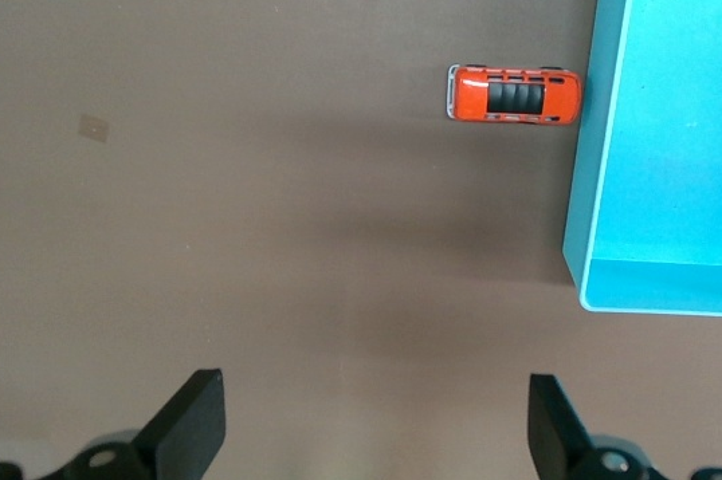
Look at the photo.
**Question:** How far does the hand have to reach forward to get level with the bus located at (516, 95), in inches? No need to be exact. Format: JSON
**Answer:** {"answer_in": 12}

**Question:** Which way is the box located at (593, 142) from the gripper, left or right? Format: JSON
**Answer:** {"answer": "right"}

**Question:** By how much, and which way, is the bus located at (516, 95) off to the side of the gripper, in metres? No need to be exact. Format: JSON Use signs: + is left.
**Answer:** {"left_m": -0.10}

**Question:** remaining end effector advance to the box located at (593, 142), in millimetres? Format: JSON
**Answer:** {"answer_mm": 309}

